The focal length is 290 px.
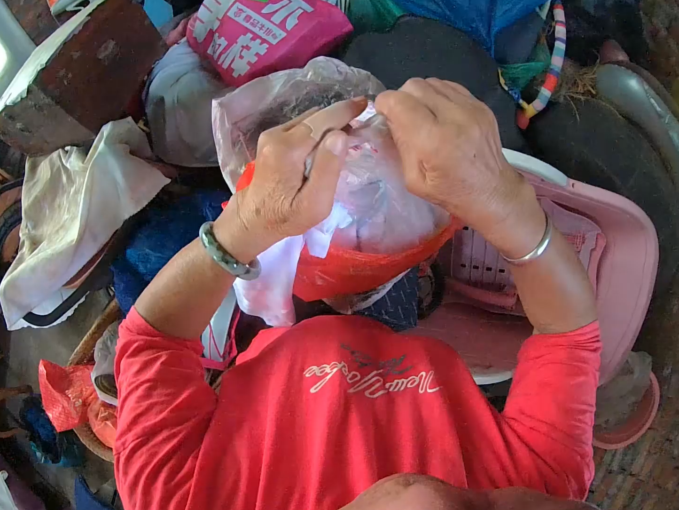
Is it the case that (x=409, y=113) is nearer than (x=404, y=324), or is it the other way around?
(x=409, y=113)

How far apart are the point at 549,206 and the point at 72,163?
4.661 feet

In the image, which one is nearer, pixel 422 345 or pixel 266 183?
pixel 266 183

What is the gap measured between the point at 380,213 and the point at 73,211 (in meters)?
0.836

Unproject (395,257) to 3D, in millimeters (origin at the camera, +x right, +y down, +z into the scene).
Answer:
(69, 2, 355)

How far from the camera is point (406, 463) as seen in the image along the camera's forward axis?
172mm

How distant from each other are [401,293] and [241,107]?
47.9 centimetres

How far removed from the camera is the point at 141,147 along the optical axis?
2.383 feet

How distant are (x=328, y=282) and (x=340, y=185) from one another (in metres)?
0.125

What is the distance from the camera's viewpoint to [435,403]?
9.52 inches

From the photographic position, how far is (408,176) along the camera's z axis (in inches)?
7.79

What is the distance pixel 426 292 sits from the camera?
3.062 ft

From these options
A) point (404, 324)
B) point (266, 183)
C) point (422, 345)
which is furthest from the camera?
point (404, 324)

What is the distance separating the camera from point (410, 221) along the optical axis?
30.9 cm

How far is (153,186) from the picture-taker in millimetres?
544

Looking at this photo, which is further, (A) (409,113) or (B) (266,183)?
(B) (266,183)

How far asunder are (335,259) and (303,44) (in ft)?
2.083

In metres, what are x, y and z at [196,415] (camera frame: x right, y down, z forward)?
(-0.118, 0.133, 0.194)

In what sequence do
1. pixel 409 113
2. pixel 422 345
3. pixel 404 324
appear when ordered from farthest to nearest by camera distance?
pixel 404 324, pixel 422 345, pixel 409 113

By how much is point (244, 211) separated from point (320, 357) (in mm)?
158

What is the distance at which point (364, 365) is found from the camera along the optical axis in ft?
0.966

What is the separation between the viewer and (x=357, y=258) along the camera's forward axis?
1.096 ft

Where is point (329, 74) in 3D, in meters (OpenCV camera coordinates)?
(-0.014, -0.347, 0.480)
